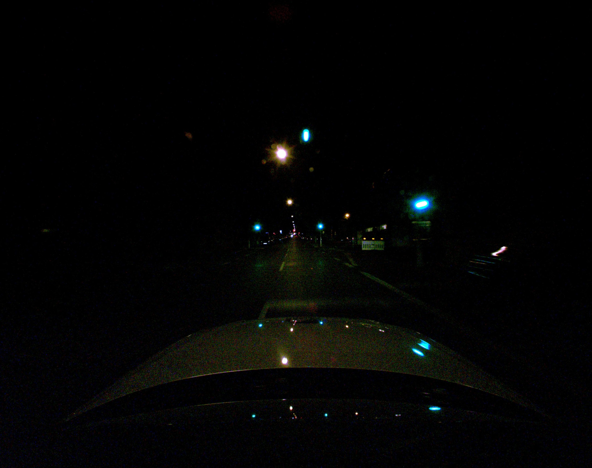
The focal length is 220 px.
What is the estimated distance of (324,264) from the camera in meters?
11.7

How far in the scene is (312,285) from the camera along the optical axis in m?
6.78

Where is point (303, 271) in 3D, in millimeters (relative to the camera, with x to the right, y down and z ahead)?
(126, 1625, 9410)

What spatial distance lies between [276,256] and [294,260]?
3.22 meters

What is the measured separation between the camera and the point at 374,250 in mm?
20893

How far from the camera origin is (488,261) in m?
3.13

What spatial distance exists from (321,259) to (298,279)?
6.67 meters

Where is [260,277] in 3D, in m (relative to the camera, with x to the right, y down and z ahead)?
(-1.50, 1.66, 8.30)

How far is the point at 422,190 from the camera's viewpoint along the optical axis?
925 cm

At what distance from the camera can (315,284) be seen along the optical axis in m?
6.94

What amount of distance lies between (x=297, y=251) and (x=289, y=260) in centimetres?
772

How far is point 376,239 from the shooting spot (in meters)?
27.2

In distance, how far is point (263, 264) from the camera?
1219 cm

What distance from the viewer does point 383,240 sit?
2510cm

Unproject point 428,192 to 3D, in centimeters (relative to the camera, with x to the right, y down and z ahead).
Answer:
(543, -170, 938)
